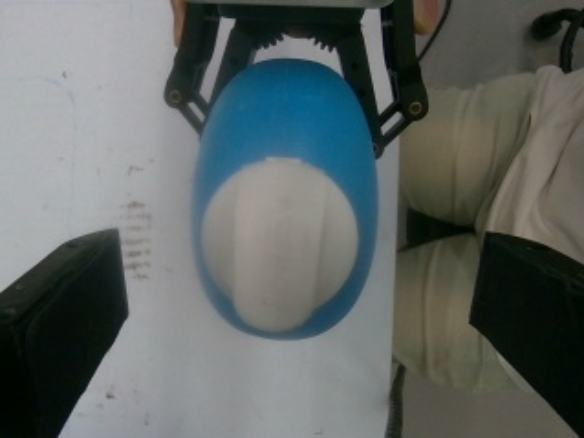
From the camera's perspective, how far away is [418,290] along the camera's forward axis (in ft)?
1.655

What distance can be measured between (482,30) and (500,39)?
51 millimetres

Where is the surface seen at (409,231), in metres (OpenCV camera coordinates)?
(0.166, 0.018, 0.585)

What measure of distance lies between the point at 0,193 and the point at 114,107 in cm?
14.1

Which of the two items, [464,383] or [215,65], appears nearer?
[215,65]

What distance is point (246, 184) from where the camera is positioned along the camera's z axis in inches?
3.34

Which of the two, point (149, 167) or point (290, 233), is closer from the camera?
point (290, 233)

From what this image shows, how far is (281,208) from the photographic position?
8.2 cm

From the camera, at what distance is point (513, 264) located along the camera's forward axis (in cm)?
8.5

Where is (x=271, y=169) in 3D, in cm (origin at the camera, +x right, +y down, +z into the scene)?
(-0.5, -1.1, 8.6)

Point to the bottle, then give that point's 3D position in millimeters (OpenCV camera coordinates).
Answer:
(282, 118), at (-3, -26, 102)

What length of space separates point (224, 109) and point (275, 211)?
4.7 centimetres

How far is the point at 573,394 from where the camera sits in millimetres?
73

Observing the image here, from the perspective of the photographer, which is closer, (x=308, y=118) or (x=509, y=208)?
(x=308, y=118)

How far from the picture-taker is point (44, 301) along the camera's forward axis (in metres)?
0.063

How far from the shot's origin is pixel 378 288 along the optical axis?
1.211 feet

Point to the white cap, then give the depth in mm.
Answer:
(279, 248), 81 mm

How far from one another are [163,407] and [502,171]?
0.444m

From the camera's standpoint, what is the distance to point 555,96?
1.512 feet
